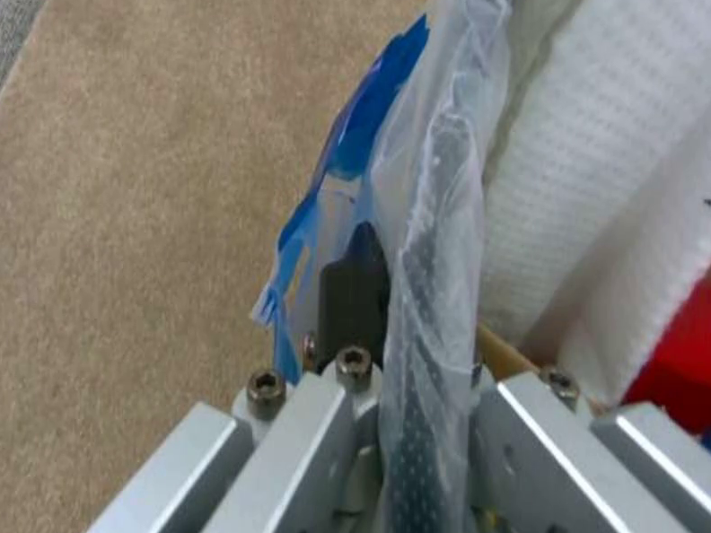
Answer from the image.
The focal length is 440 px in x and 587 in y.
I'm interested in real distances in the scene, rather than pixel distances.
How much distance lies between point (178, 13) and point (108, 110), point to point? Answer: 127 mm
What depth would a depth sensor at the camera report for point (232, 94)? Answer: 485 mm
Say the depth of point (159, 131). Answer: 452 mm
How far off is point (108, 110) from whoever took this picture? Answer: 448 mm
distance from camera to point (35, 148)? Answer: 418 mm
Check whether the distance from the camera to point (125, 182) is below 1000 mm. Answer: yes
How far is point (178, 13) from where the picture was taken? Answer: 506 mm
